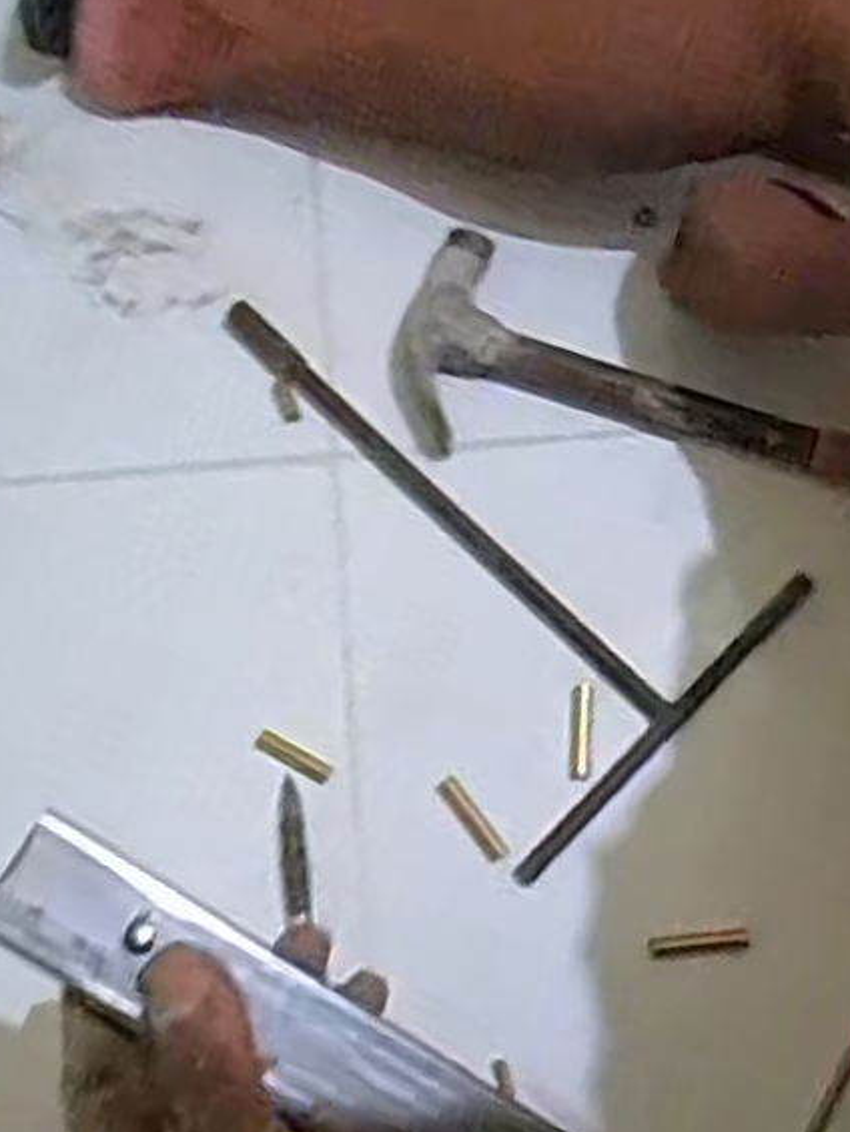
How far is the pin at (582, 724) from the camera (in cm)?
59.2
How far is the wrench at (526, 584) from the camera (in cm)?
63.2
